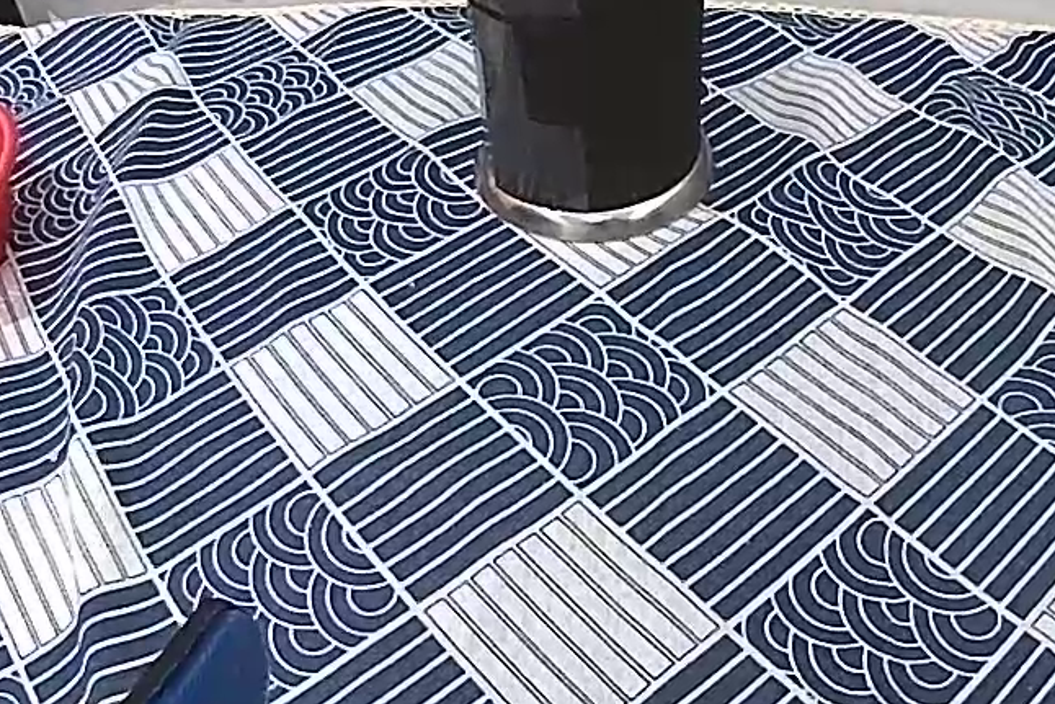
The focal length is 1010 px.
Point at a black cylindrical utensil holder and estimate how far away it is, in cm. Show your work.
Location: (592, 33)
Edge pixels: (476, 49), (701, 29)
Size in pixels = sqrt((701 - 476)^2 + (49 - 29)^2) = 226 px
Physical size ≈ 9.6 cm
Depth = focal length * physical size / size in pixels = 1010 * 9.6 / 226 = 42.9 cm
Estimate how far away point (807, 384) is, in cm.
40.6
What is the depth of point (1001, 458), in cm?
38.0
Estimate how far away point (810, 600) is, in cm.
34.0
